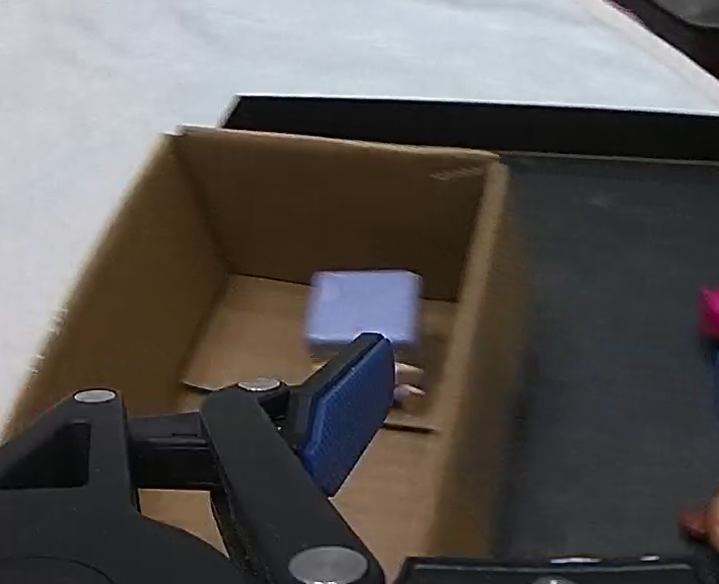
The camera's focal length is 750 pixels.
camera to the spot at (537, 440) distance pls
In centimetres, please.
30.7 centimetres
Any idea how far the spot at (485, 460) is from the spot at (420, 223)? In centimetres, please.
10.3 centimetres
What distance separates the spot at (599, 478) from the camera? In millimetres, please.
291 millimetres
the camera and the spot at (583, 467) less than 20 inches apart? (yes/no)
yes
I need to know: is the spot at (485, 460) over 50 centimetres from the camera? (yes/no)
no
